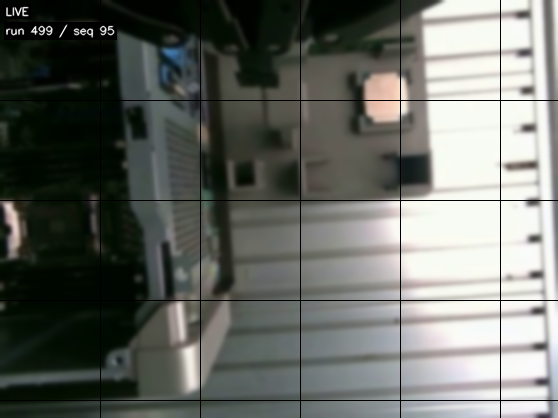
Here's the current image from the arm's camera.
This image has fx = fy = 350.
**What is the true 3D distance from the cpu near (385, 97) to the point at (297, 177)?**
Looks like 11.9 centimeters.

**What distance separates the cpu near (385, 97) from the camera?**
The camera is 34.6 centimeters from the cpu near (385, 97).

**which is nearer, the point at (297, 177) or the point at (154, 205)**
Looks like the point at (154, 205).

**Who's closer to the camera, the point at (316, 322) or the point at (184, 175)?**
It looks like the point at (184, 175) is nearer.

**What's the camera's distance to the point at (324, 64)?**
It's about 36.0 centimeters away.

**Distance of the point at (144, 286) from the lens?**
Somewhere near 34.5 centimeters.

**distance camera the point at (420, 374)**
37.6 centimeters or so.

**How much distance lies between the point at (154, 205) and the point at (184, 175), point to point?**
That's roughly 6.3 centimeters.

